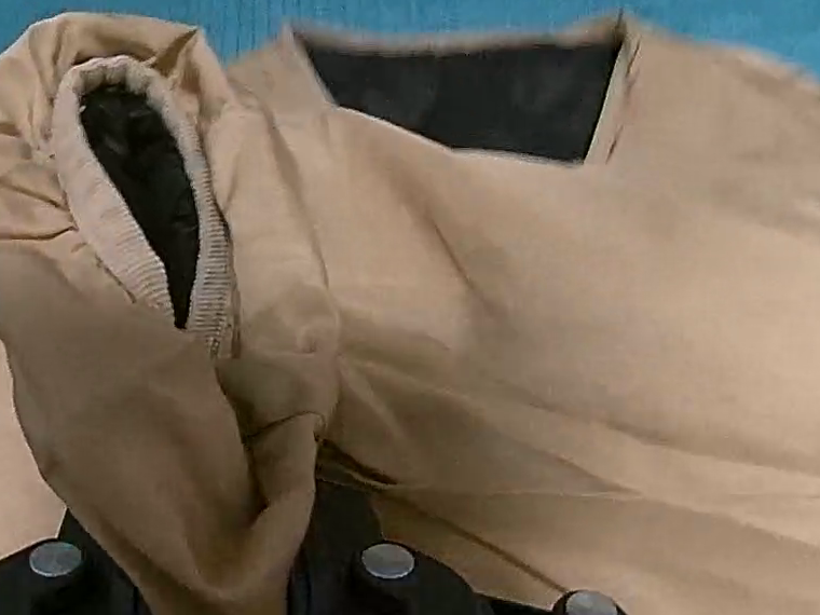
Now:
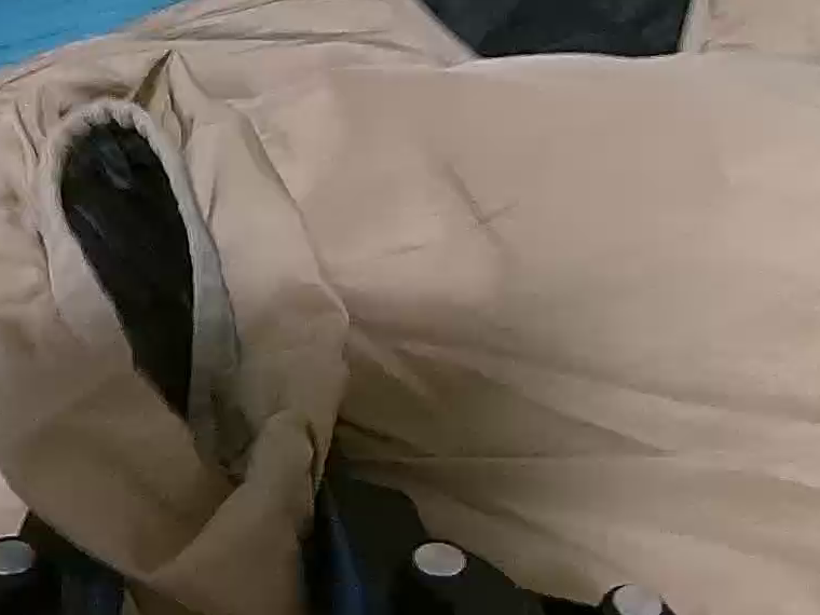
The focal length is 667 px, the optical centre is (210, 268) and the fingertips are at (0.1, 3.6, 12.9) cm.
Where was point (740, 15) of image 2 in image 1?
[655, 102]
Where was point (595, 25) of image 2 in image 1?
[510, 118]
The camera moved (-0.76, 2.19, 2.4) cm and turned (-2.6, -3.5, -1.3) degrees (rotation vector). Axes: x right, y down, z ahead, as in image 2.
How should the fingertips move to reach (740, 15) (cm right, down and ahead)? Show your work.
In image 1: (655, 102)
Lens distortion: too large to triangulate
Depth ≈ 16.3 cm
Right of the camera ≈ 18.3 cm
Down from the camera ≈ -8.7 cm
Offset = (right, down, depth) − fingertips = (18.3, -8.7, 16.3) − (0.1, 3.6, 12.9) = (18.2, -12.3, 3.4) cm
Is that point where the fingertips would close? no
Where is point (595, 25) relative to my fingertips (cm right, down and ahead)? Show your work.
In image 1: (510, 118)
Lens distortion: too large to triangulate
Depth ≈ 19.2 cm
Right of the camera ≈ 13.3 cm
Down from the camera ≈ -8.4 cm
Offset = (right, down, depth) − fingertips = (13.3, -8.4, 19.2) − (0.1, 3.6, 12.9) = (13.2, -12.0, 6.3) cm
Is that point where the fingertips would close? no
